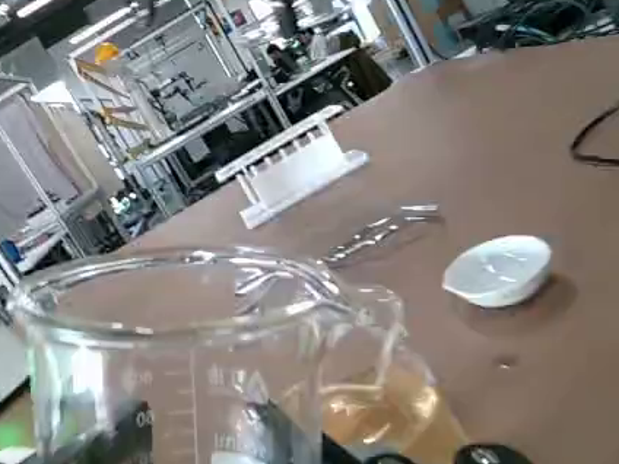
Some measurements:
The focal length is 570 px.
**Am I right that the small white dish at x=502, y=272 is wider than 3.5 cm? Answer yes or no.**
yes

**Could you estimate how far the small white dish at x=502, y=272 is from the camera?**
36.9 cm

